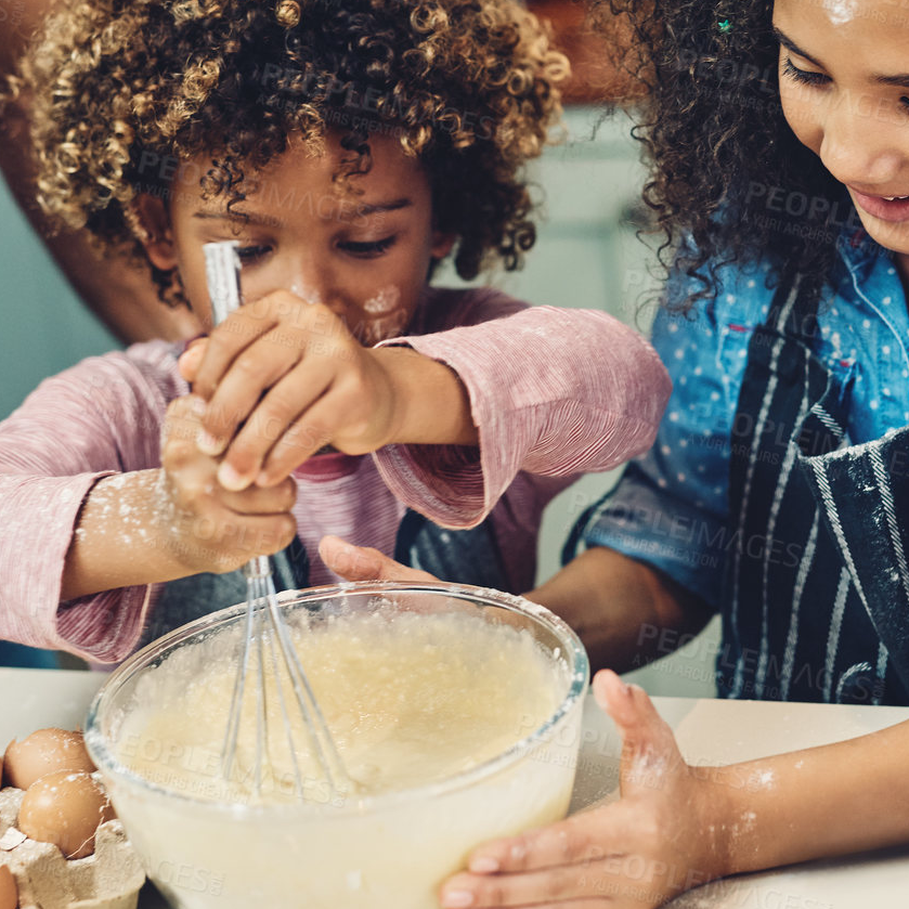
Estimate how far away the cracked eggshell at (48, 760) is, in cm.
87.8
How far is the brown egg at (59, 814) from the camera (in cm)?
81.6
